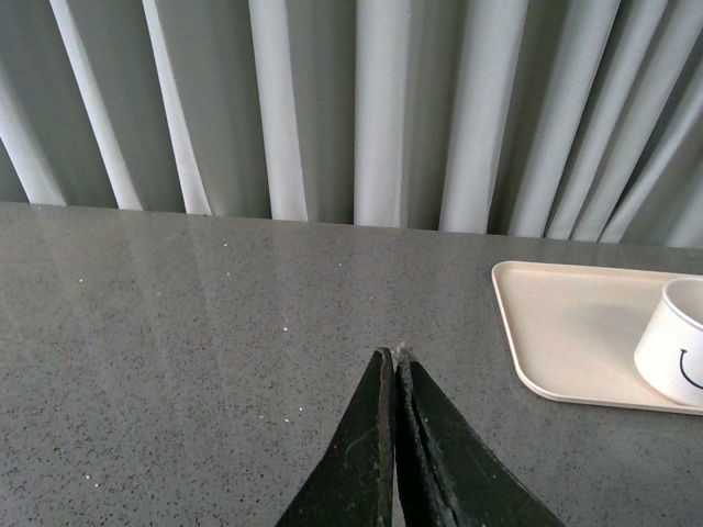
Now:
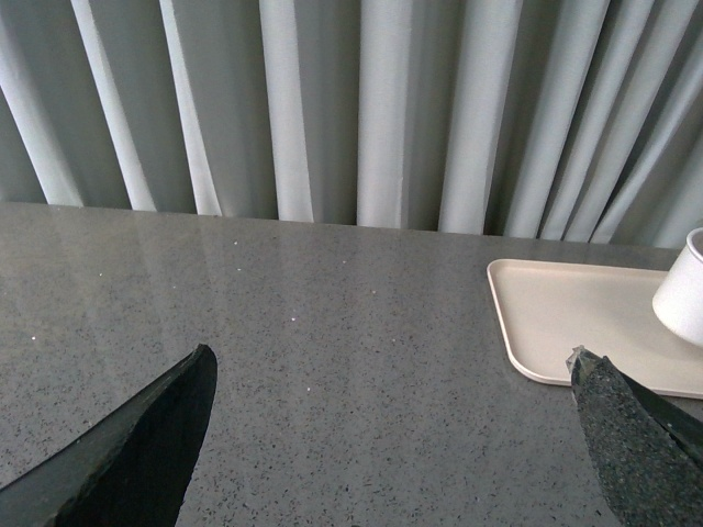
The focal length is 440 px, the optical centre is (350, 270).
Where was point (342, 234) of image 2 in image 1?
[337, 234]
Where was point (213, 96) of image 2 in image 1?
[199, 88]
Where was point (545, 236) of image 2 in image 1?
[552, 235]
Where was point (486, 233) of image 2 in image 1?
[489, 231]
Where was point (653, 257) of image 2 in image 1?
[665, 257]
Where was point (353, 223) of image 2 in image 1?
[349, 221]
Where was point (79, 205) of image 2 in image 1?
[61, 204]
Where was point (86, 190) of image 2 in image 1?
[68, 187]
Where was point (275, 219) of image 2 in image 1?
[267, 217]
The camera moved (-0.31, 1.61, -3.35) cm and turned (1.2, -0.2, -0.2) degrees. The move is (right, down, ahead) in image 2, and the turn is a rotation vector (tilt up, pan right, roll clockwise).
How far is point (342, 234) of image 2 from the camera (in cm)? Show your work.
Match in image 1: (337, 234)
Lens distortion: small
With the camera's turn undone = (337, 234) rotated by (-1.2, 0.2, 0.2) degrees = (339, 243)
Disparity in y = 243 − 234 = 9 px, too small to triangulate
Depth ≈ 68.3 cm
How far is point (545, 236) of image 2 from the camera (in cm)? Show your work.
Match in image 1: (552, 235)
Lens distortion: small
With the camera's turn undone = (552, 235) rotated by (-1.2, 0.2, 0.2) degrees = (554, 245)
Disparity in x = 554 − 545 = 9 px, too small to triangulate
Depth ≈ 68.3 cm
